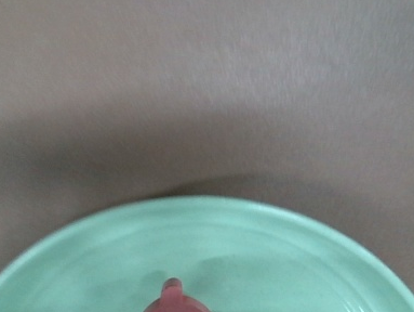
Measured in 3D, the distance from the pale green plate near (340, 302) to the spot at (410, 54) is 0.098 m.
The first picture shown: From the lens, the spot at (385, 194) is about 0.164 m away.
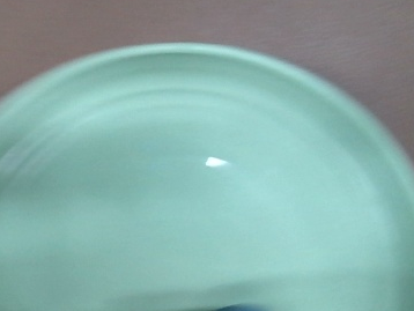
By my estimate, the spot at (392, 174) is 0.166 m from the camera.
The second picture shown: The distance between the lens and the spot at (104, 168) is 0.174 m.
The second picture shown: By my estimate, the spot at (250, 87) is 0.167 m from the camera.
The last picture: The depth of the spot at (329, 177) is 0.179 m.
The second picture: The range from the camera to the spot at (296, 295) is 0.186 m.
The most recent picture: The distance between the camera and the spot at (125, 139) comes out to 0.174 m.
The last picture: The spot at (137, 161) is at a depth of 0.175 m.
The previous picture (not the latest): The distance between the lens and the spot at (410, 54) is 0.159 m.
